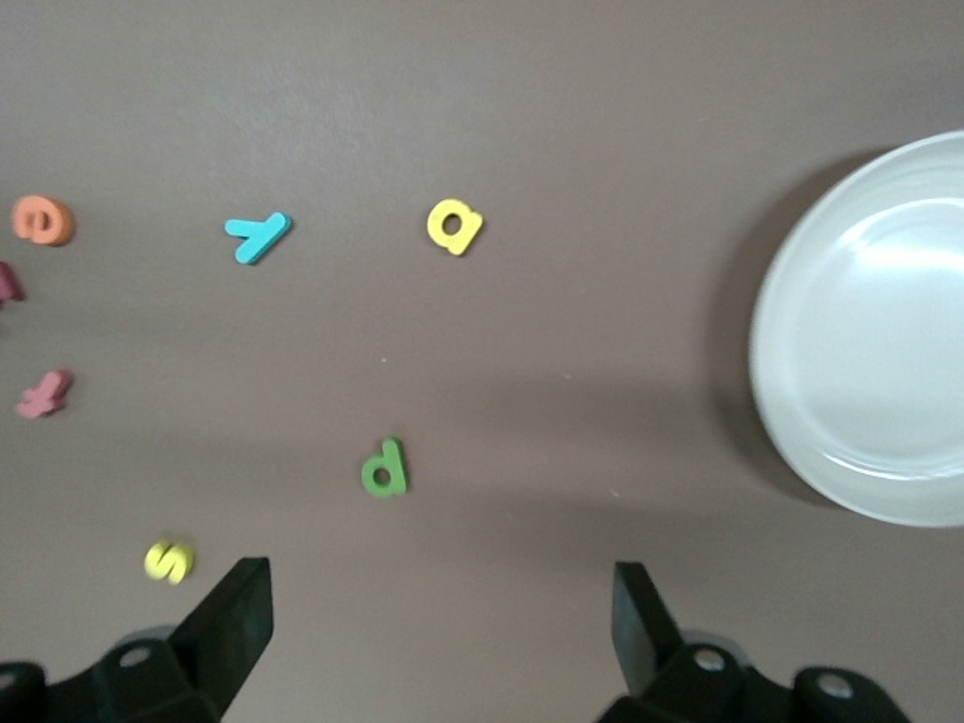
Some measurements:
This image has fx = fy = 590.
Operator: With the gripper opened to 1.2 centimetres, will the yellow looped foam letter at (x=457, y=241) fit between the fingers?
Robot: Nope.
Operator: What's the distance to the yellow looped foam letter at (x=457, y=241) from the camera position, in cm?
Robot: About 30.6 centimetres.
